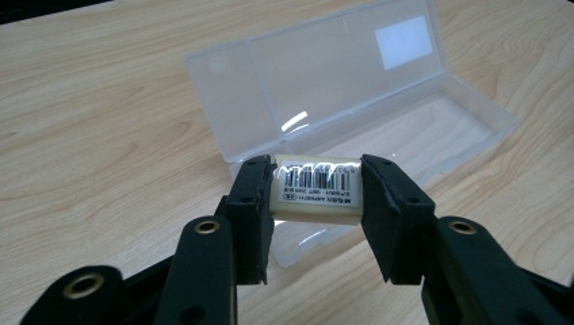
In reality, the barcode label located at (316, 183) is 1.3 cm wide.
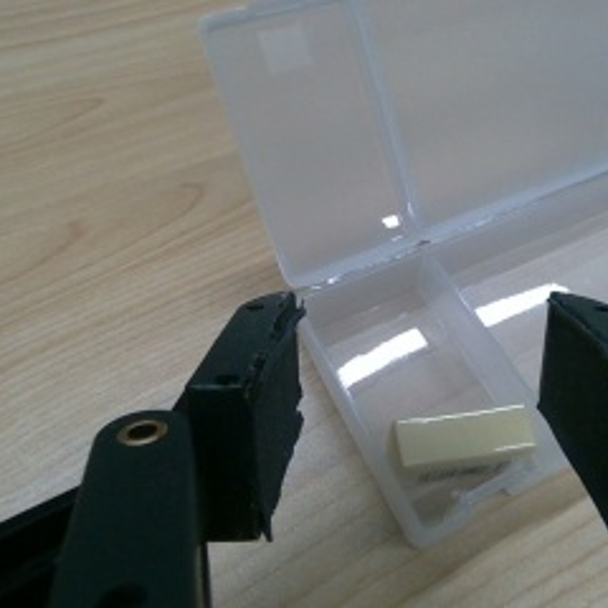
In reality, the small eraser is 1.4 cm wide.
